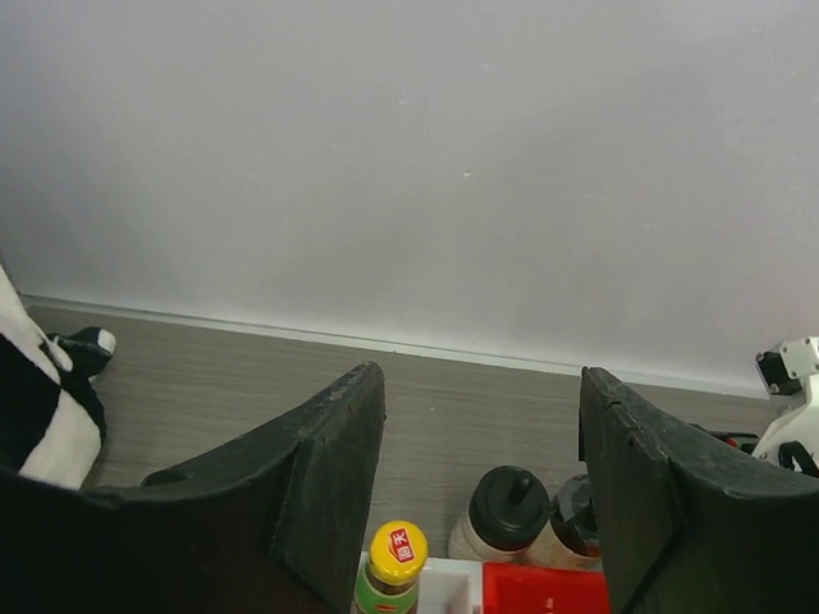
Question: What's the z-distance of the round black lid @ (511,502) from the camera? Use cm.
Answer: 43.0 centimeters

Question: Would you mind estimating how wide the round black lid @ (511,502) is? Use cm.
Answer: 5.9 centimeters

